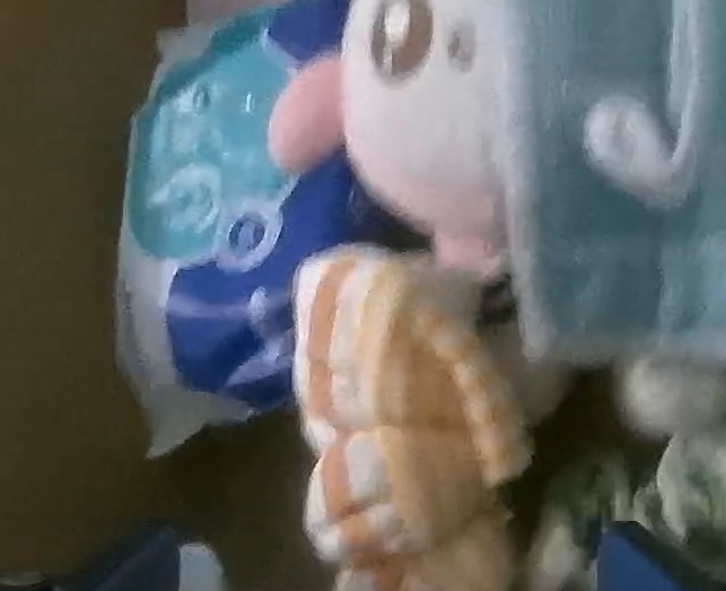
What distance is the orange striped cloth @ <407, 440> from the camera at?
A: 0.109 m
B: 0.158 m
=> B: 0.158 m
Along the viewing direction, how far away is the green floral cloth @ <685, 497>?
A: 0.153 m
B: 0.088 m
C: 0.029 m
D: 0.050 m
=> A: 0.153 m
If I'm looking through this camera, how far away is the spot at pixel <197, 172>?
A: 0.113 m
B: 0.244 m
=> B: 0.244 m
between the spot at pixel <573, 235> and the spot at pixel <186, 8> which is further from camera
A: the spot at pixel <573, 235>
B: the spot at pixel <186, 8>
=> B: the spot at pixel <186, 8>
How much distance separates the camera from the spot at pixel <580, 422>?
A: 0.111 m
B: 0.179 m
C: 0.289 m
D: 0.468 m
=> B: 0.179 m
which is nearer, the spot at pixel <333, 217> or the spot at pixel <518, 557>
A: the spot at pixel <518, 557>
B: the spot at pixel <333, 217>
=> A: the spot at pixel <518, 557>
